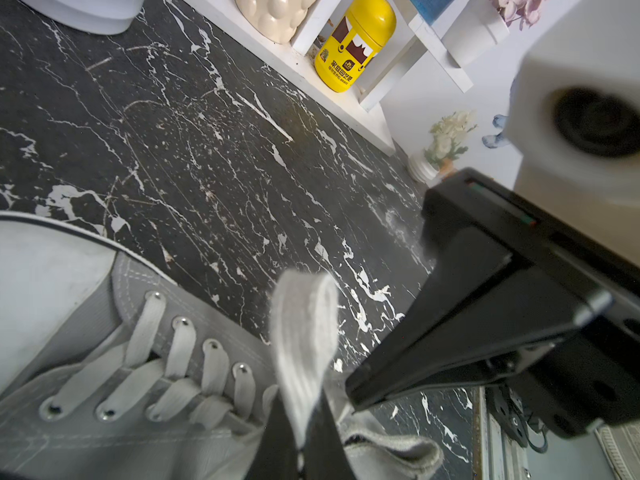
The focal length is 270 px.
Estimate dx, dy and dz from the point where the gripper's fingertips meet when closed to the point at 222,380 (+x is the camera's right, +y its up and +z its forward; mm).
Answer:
(-37, -10, 21)

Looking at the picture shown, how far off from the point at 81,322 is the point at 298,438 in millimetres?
89

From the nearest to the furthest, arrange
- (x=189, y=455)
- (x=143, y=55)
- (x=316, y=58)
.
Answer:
(x=189, y=455)
(x=143, y=55)
(x=316, y=58)

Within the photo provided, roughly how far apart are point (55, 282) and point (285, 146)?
0.25 meters

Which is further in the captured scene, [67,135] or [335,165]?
[335,165]

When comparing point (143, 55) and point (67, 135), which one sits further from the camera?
point (143, 55)

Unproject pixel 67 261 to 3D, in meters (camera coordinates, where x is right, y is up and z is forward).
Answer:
(-0.100, -0.008, 0.099)

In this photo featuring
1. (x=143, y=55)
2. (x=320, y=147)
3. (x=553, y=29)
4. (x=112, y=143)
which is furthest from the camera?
(x=320, y=147)

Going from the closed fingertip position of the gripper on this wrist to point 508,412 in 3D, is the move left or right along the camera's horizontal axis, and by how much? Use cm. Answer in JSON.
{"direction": "right", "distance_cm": 24.9}

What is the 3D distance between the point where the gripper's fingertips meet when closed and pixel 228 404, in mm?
45

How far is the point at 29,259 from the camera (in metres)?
0.09

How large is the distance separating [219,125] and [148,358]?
208 millimetres

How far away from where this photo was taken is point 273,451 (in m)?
0.06

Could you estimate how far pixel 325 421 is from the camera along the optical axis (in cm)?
7.1

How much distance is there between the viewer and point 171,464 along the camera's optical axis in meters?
0.11

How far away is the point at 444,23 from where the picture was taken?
368 millimetres

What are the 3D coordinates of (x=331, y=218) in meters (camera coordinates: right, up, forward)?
(0.012, 0.024, 0.308)

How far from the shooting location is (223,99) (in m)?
0.27

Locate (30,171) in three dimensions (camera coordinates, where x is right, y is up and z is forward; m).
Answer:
(-0.158, 0.035, 0.135)

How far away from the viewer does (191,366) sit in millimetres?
112

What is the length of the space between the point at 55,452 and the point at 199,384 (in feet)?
0.15

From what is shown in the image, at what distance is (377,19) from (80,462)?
18.63 inches

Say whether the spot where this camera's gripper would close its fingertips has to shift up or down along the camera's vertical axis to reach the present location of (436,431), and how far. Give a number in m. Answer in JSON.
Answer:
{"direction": "down", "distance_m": 0.125}

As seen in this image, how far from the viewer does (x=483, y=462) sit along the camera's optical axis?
302 millimetres

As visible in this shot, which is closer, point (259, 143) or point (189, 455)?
point (189, 455)

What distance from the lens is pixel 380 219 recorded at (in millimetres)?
388
